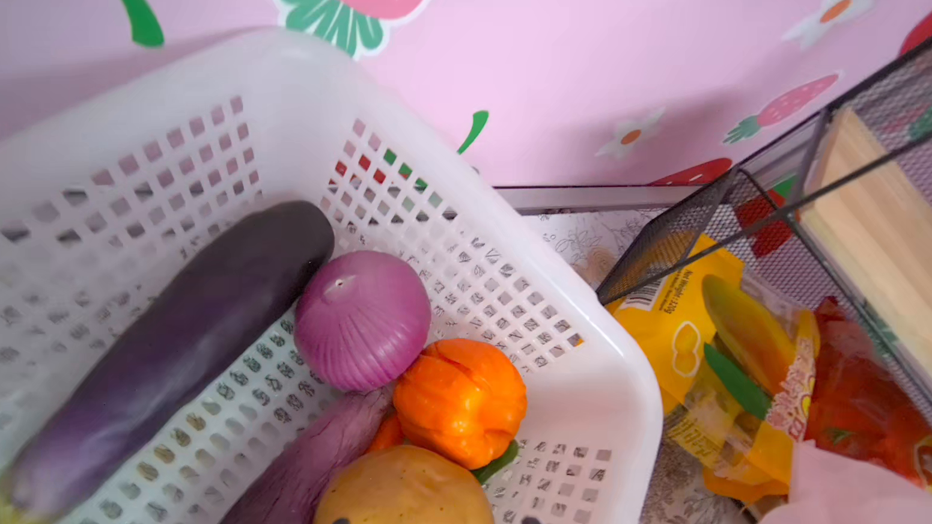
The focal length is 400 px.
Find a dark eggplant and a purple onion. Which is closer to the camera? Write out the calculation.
Dark eggplant: at (176, 354), depth ≈ 17.4 cm
Purple onion: at (362, 319), depth ≈ 19.5 cm
Depths: 17.4 < 19.5
Answer: dark eggplant
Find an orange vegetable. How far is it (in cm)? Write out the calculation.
Position in the image: (461, 401)
Edge pixels: (405, 371), (520, 427)
Apparent span = √((520 - 405)² + (427 - 371)²) = 128 px
True span ≈ 6.3 cm
Distance from the camera = focal length · true span / apparent span = 400 · 6.3 / 128 = 19.7 cm
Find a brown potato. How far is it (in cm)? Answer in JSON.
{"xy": [414, 493], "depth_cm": 15.9}
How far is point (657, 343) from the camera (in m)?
0.263
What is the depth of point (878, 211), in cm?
23.5
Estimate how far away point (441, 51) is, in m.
0.216
